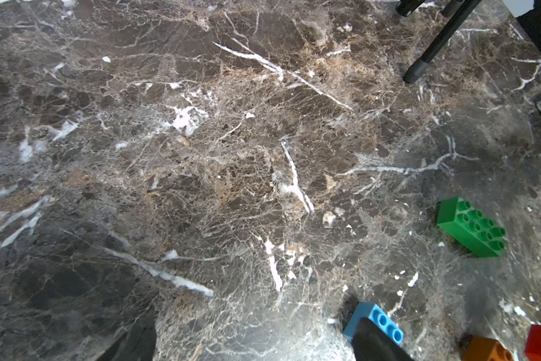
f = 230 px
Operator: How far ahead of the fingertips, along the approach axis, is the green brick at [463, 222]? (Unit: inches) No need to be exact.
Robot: Approximately 5 inches.
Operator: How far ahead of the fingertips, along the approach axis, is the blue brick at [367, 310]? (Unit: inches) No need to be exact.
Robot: Approximately 3 inches.
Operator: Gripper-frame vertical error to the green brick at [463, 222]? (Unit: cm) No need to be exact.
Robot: 4 centimetres down.
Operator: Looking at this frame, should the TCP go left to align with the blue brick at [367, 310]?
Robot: Nope.
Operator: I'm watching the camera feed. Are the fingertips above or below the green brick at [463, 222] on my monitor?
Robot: Below.
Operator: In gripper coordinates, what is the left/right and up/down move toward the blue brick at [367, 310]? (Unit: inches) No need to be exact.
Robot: 4 inches to the right, 3 inches down.
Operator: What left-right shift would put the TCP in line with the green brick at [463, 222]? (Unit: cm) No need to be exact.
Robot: 22 centimetres to the right.
